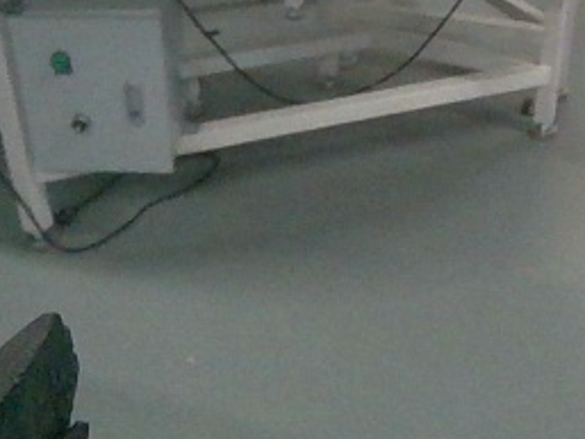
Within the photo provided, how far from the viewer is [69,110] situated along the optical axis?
1.633m

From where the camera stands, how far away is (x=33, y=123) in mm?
1652

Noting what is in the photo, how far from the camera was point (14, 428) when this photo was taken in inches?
3.49

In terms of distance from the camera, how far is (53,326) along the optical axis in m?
0.095
